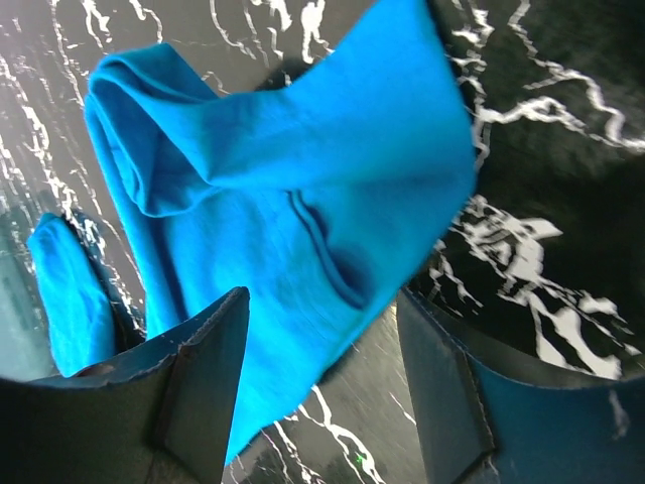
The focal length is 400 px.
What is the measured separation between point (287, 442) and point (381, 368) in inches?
4.06

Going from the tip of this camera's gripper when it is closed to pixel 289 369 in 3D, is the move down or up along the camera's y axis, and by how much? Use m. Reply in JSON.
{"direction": "down", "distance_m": 0.037}

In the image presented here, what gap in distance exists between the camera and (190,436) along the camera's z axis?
0.09 metres

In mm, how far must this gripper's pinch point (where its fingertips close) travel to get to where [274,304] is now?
32

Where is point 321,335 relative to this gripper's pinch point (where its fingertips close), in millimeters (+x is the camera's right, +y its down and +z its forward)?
(0, 18, 16)

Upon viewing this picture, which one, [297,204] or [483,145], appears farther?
[297,204]

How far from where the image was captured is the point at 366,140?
0.14 meters

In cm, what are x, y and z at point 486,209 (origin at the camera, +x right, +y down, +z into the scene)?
(5.0, -1.2, 12.3)

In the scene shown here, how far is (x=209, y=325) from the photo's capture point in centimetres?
10.5

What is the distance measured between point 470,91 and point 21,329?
0.90 m

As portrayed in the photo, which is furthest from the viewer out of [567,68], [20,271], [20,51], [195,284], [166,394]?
[20,271]

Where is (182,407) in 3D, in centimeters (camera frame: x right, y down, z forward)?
(-3.0, 3.4, 8.2)

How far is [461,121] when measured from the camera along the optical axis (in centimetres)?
11.7

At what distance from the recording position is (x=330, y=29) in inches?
5.61

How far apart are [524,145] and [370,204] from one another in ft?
0.18

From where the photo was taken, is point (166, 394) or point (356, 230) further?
point (356, 230)

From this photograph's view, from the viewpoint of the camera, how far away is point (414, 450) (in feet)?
0.55

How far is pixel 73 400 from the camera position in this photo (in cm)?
4.7

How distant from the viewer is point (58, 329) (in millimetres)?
455

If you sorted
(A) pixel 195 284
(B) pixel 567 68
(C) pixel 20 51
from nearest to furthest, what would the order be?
(B) pixel 567 68
(A) pixel 195 284
(C) pixel 20 51

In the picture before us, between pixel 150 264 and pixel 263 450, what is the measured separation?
0.15 meters

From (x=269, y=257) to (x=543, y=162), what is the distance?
11.1cm

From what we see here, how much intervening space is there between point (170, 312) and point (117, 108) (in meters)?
0.10

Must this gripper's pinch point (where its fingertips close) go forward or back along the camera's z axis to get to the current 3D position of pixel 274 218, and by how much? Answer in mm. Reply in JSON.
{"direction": "forward", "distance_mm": 22}

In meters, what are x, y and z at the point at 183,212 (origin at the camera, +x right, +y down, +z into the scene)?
(-0.063, -0.015, 0.175)

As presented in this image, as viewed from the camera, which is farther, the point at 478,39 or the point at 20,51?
the point at 20,51

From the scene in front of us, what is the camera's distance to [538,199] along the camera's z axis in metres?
0.11
